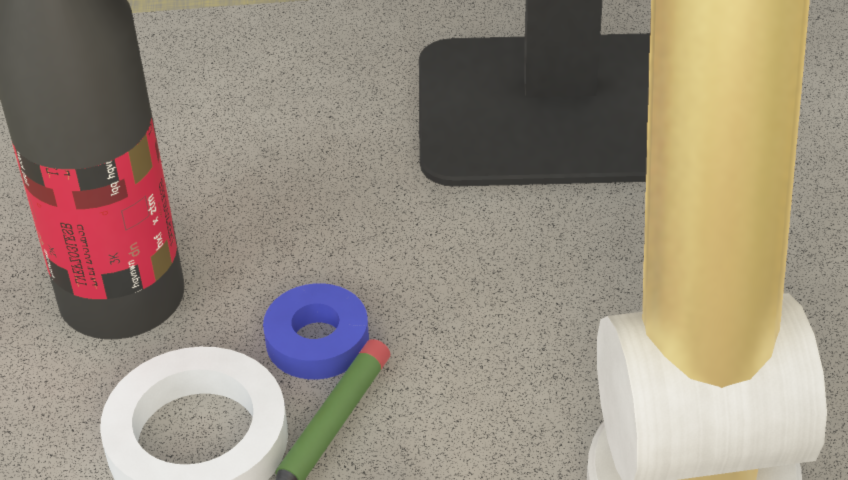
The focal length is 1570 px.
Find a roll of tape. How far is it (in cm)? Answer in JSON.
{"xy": [187, 380], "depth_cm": 101.8}
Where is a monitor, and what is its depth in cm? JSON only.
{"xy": [536, 103], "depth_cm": 121.3}
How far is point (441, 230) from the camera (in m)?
1.131
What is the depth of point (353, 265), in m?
1.108
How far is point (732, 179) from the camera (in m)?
0.765
